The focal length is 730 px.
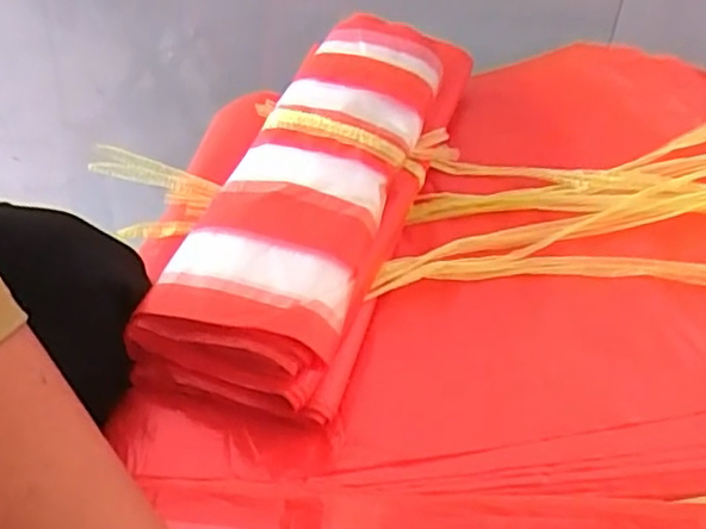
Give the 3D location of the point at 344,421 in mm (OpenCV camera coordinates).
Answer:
(-5, 81, 371)

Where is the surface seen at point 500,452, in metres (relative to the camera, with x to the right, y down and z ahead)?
(0.073, 0.094, 0.364)

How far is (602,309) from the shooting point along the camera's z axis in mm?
438

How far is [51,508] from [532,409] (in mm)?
242

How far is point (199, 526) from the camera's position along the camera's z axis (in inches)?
12.14

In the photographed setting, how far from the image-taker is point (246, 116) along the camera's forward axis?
0.56 m

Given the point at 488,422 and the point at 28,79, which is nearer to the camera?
the point at 488,422

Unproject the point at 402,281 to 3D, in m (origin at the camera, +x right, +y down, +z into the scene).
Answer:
(0.029, 0.011, 0.439)

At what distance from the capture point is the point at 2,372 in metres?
0.27

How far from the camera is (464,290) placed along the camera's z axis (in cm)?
44.8

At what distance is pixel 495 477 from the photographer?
14.01 inches

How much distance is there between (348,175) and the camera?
0.42 metres

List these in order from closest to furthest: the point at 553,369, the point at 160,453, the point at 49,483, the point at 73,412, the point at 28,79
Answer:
the point at 49,483
the point at 73,412
the point at 160,453
the point at 553,369
the point at 28,79

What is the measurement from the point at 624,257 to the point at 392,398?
0.594 ft

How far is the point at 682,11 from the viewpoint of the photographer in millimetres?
799

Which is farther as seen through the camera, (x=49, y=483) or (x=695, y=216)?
(x=695, y=216)

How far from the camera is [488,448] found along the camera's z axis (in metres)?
0.36

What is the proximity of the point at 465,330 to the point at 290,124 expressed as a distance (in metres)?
0.17

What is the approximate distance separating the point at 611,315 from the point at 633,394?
0.185ft

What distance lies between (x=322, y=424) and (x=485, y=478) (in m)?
0.08

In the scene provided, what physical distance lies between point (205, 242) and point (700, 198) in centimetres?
31.2

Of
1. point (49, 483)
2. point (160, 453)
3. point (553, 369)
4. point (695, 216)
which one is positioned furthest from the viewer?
point (695, 216)

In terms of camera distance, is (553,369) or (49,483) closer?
(49,483)
